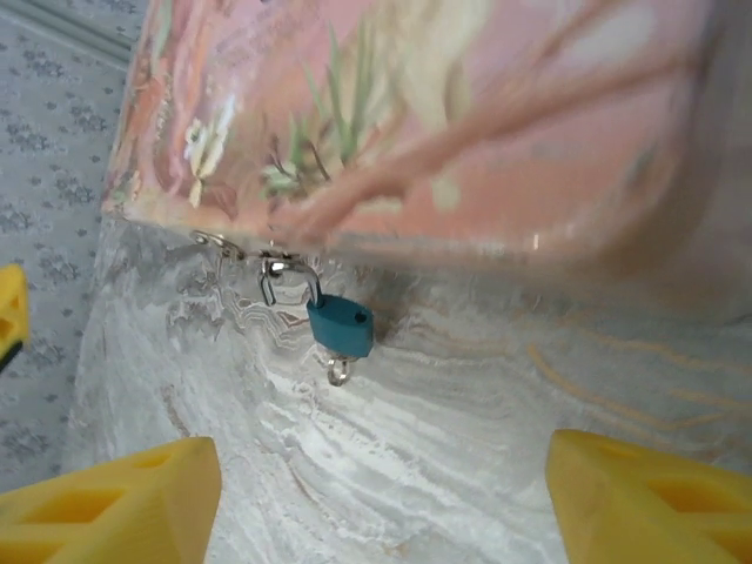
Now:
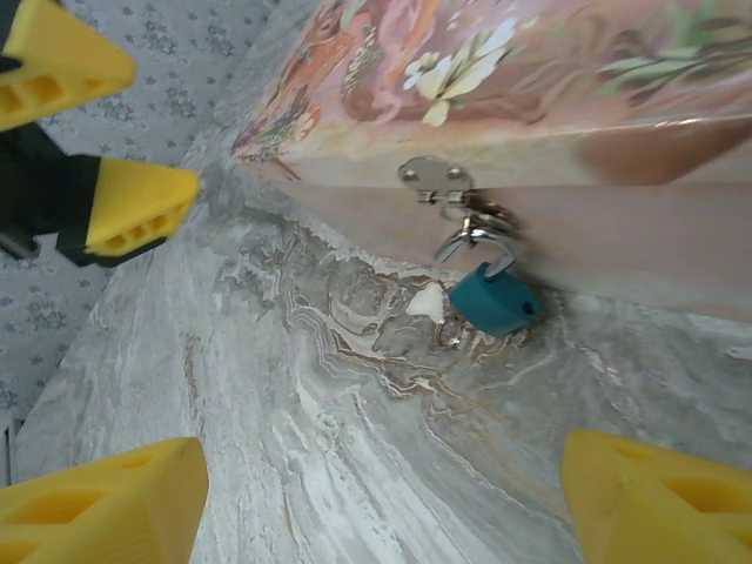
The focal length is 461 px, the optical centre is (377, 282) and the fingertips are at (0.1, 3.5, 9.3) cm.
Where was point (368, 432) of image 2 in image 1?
[336, 378]
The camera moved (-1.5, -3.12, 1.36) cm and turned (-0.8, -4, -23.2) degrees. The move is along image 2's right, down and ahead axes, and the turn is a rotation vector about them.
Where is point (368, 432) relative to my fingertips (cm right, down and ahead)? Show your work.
Same point in image 1: (336, 378)
Lens distortion: small
Corrected for the turn = (336, 378) rotated by (0.8, 4, 23.2) degrees = (335, 354)
Shift in y = 354 - 432 = -78 px
Pixels from centre = 354 - 282 = 72 px
Depth = (focal length × move down - pixels from centre × move ahead) / shift = (461 × (-3.12) - 72 × 1.36) / (-78) = (-1438.32 - 97.92) / (-78) = -1536.24 / (-78) = 19.7 cm
Right of the camera = (x - centre x) × depth / focal length = (368 - 377) × 19.7 / 461 = -0.4 cm
Down from the camera = (y - centre y) × depth / focal length = (432 - 282) × 19.7 / 461 = 6.4 cm
Offset = (right, down, depth) - fingertips = (-0.4, 6.4, 19.7) - (0.1, 3.5, 9.3) = (-0.5, 2.9, 10.4) cm
Between the fingers? no
